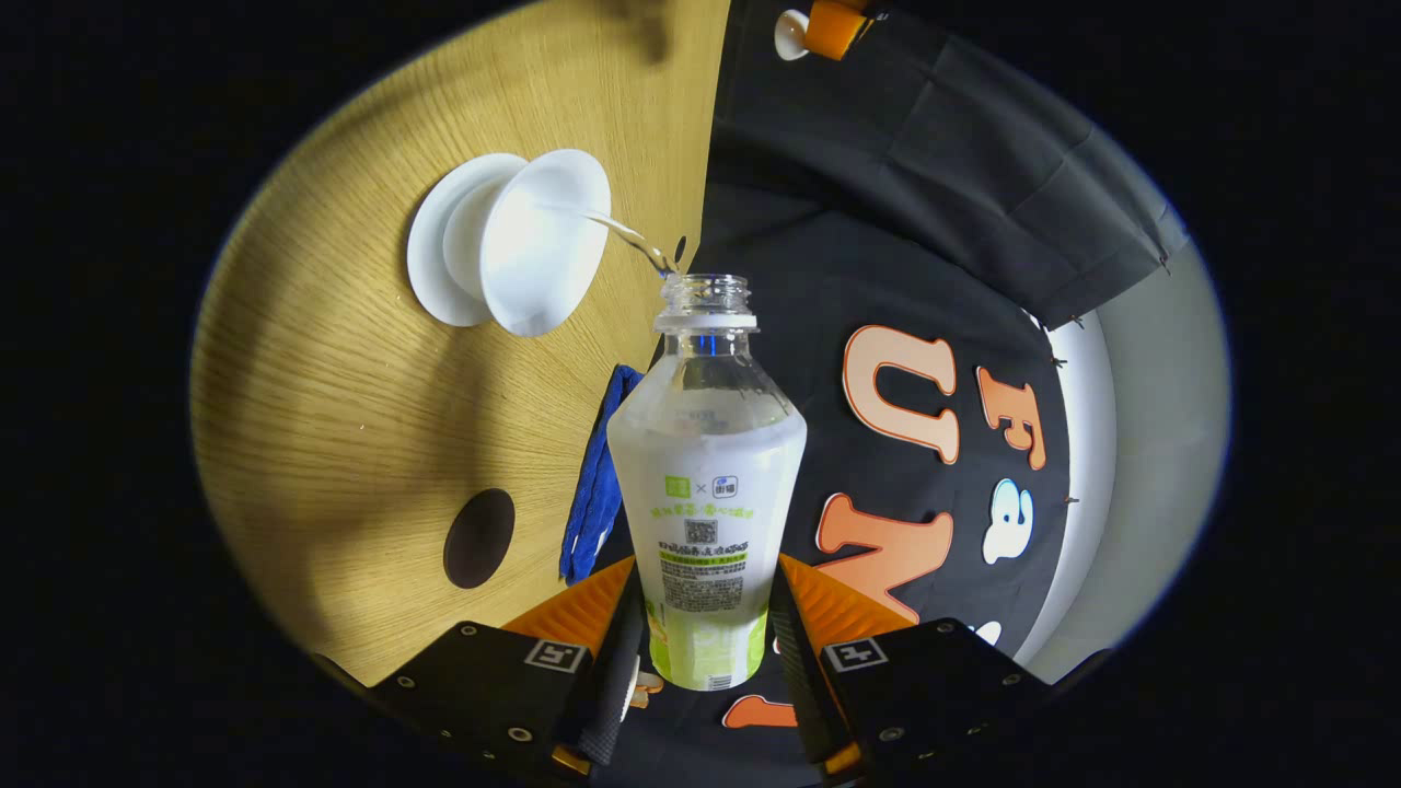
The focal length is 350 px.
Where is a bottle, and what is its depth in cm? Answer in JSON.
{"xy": [707, 428], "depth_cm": 8.7}
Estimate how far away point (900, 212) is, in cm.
67.4
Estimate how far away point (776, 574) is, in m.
0.12
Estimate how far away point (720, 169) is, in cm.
65.9
